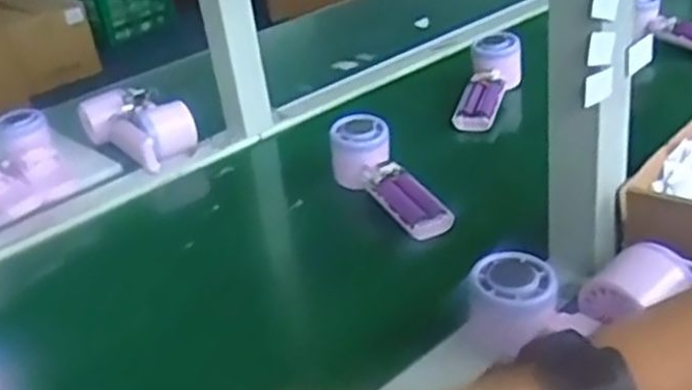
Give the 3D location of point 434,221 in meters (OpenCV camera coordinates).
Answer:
(0.074, 0.022, 0.664)

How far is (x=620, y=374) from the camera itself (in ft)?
0.994

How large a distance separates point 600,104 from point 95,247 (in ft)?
1.689

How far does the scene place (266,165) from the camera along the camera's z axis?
0.899 meters

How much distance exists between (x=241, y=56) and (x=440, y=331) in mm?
396

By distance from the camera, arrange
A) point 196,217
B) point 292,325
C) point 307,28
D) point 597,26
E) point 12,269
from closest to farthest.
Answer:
point 597,26, point 12,269, point 196,217, point 292,325, point 307,28

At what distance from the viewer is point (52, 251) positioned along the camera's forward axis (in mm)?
778

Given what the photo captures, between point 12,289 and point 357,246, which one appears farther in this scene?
point 357,246

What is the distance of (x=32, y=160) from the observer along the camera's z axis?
0.807 metres

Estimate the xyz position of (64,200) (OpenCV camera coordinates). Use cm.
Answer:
(-27.3, 0.6, 76.7)

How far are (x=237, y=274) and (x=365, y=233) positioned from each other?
154mm

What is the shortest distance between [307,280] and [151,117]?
10.55 inches

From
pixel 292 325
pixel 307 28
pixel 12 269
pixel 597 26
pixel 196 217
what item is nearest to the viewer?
pixel 597 26

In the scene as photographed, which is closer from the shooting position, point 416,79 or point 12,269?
point 12,269

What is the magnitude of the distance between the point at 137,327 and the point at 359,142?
0.314 metres

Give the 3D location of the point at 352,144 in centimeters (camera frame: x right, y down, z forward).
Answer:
(0.6, -4.7, 73.7)

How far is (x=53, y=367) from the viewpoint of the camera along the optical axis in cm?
79.3

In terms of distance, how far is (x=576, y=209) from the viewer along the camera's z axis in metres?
0.573

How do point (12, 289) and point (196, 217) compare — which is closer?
point (12, 289)

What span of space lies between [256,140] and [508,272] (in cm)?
42.2

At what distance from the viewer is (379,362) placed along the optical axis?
961 mm

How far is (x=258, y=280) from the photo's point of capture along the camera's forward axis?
0.920m

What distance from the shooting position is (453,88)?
3.286 feet
